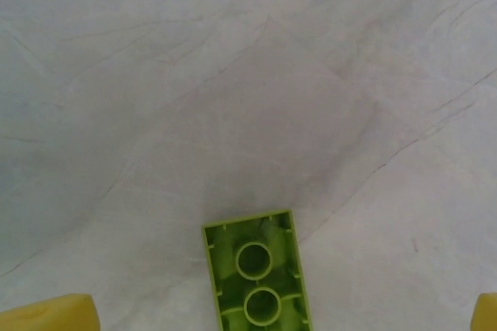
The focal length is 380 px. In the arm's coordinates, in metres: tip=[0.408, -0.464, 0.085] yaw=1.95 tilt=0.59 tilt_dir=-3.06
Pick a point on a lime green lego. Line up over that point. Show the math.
Lime green lego: at (252, 251)
Spot straight below the gripper: (263, 285)
Gap right in the picture ≈ -0.004 m
Gap up in the picture ≈ 0.012 m
Picture right, in the arm's axes = (cos(yaw), sin(yaw)) = (cos(1.95), sin(1.95)) = (-0.370, 0.929)
Picture up, in the arm's axes = (-sin(yaw), cos(yaw)) = (-0.929, -0.370)
Move = gap right * picture right + gap up * picture up = -0.004 * (-0.370, 0.929) + 0.012 * (-0.929, -0.370) = (-0.010, -0.008) m
Target = tip + move = (0.408, -0.464) + (-0.010, -0.008) = (0.398, -0.472) m
Length of the move = sqrt((-0.010)^2 + (-0.008)^2) = 0.013 m
Lined up before moving (within 0.02 m)? 0.013 < 0.02, so yes
